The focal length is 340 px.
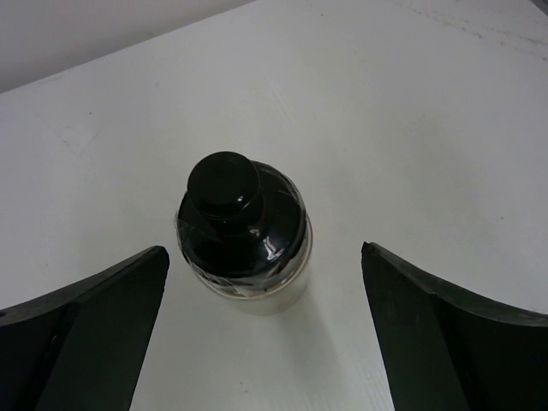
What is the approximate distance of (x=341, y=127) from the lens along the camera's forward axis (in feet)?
0.918

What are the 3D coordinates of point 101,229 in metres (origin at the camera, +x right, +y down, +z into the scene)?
(-0.137, 0.017, 0.264)

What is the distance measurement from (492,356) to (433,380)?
2.8 centimetres

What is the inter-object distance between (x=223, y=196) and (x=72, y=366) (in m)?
0.060

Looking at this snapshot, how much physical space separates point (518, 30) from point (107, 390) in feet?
1.317

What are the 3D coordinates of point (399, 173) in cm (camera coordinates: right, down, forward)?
(9.5, -2.7, 25.9)

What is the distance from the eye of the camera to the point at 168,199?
0.880 ft

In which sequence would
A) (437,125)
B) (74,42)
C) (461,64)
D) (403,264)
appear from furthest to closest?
(74,42), (461,64), (437,125), (403,264)

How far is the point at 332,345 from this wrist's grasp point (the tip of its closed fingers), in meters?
0.106

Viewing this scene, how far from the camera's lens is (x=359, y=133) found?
0.905 feet

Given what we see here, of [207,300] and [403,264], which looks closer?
[403,264]

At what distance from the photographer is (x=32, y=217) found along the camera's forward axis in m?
0.273

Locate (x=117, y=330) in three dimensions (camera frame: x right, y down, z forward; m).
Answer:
(-0.049, 0.038, 0.104)

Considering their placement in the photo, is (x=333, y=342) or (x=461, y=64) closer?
(x=333, y=342)

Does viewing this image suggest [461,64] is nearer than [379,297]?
No

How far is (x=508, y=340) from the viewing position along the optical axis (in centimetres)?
5.7

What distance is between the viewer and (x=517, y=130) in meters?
0.264

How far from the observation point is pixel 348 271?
0.234 meters

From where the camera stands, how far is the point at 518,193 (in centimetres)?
24.5

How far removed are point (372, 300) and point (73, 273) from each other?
0.224 meters

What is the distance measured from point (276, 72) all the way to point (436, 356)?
0.281 metres

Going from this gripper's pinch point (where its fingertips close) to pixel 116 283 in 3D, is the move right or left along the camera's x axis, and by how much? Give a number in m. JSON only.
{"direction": "left", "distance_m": 0.044}

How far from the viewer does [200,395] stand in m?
0.213

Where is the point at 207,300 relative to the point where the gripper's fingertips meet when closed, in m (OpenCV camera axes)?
(-0.042, 0.045, 0.086)

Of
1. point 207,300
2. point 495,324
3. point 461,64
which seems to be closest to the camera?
point 495,324

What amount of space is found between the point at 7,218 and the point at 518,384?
34.2cm

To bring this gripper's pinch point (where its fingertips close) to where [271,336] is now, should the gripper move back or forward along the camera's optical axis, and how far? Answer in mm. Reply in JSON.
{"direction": "forward", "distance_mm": 73}
